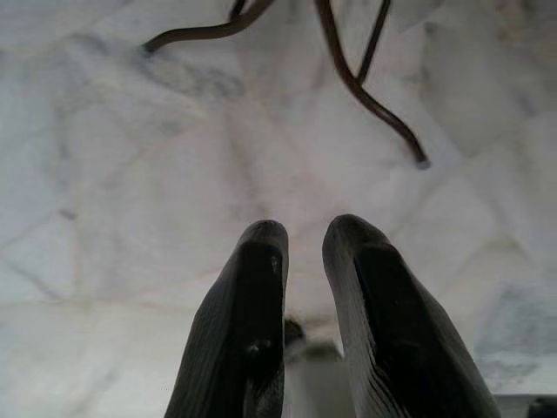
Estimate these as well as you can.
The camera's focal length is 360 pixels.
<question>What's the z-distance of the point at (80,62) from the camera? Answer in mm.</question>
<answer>about 815 millimetres</answer>
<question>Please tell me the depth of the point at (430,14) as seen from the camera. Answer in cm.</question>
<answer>about 87.0 centimetres</answer>
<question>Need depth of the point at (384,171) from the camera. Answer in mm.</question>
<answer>about 796 millimetres</answer>
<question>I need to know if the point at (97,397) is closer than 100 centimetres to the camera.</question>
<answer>yes</answer>
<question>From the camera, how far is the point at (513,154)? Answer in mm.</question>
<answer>about 816 millimetres</answer>
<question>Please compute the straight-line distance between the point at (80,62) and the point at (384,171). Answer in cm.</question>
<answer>about 74.3 centimetres</answer>
